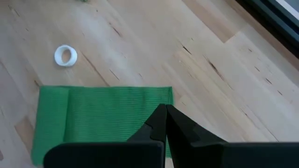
From the end effector fingertips to the flat strip at x=103, y=117 it is 155 mm.
